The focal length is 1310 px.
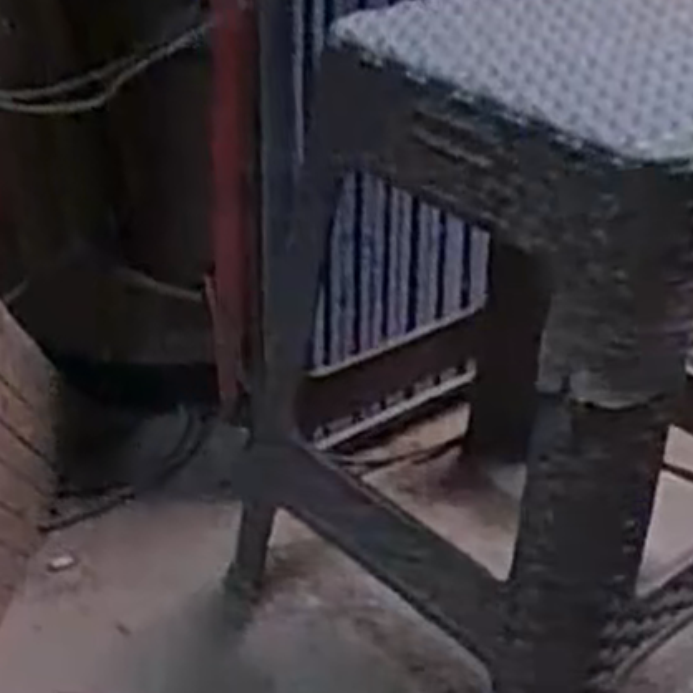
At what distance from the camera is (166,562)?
1188mm

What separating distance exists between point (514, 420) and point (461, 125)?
2.110 ft

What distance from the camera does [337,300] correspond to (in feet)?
4.47

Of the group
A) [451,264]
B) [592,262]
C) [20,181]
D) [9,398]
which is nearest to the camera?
[592,262]

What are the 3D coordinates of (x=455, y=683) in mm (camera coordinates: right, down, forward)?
(89, 275, 1051)

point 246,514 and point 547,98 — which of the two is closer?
point 547,98

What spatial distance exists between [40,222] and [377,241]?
383 mm

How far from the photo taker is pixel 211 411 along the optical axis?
1.37 m

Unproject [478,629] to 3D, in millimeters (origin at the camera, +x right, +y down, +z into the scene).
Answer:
(94, 200, 917)

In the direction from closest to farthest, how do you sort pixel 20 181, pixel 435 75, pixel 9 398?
pixel 435 75 < pixel 9 398 < pixel 20 181

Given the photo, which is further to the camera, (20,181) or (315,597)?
(20,181)

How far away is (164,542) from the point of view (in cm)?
121.3

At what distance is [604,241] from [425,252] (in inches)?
19.48

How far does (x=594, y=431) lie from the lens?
2.604ft

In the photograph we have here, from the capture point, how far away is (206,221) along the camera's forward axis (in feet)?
4.45

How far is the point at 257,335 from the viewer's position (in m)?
1.36

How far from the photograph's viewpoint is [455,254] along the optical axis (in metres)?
1.25

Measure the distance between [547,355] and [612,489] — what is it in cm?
9.7

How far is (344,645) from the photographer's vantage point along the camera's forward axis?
1.10 meters

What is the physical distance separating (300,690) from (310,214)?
465mm

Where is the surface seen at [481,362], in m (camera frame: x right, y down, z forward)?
(0.134, 0.017, 1.315)

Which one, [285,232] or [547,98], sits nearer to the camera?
[547,98]

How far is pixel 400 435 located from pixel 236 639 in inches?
12.62
